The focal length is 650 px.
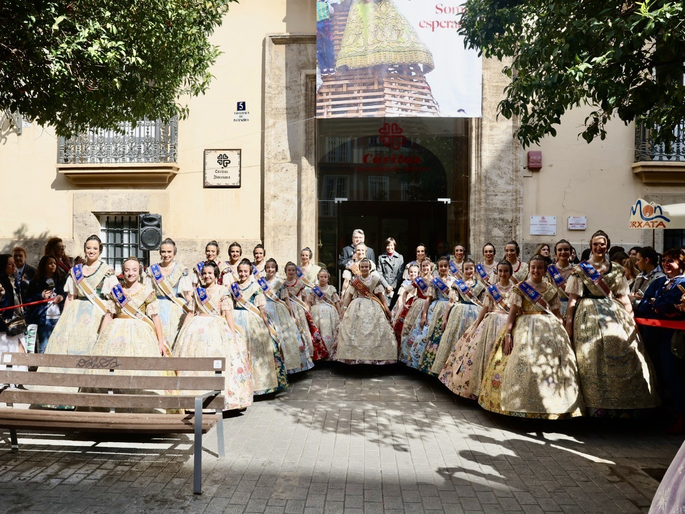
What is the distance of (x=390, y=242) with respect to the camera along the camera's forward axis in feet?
38.5

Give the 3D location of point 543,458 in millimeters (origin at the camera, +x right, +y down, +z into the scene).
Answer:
(1714, 1715, 5565)

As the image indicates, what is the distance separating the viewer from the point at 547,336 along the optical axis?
6441mm

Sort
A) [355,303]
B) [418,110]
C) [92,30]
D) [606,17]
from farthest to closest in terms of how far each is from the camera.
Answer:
[418,110]
[355,303]
[92,30]
[606,17]

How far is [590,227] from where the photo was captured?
14.3 metres

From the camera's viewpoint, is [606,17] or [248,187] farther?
[248,187]

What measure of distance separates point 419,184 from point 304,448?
10.5 m

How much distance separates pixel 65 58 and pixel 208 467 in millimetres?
4807

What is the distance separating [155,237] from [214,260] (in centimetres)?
225

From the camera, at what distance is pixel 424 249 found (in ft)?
35.4

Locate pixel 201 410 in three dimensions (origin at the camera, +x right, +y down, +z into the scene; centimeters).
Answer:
(-106, 115, 488)

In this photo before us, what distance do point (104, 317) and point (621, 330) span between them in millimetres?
5193

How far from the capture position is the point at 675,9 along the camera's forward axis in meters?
5.36

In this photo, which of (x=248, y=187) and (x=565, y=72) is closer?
(x=565, y=72)

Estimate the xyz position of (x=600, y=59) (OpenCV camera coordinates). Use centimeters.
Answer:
(226, -174, 574)

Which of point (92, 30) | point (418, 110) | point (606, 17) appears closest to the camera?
point (606, 17)

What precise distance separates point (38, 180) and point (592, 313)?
13.1m

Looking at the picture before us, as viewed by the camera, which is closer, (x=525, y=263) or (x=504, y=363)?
(x=504, y=363)

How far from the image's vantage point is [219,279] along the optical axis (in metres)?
7.52

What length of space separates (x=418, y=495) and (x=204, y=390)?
1.94m

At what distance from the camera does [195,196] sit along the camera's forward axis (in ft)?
48.7

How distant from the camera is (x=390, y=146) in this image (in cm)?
1548

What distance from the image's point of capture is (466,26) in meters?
8.53
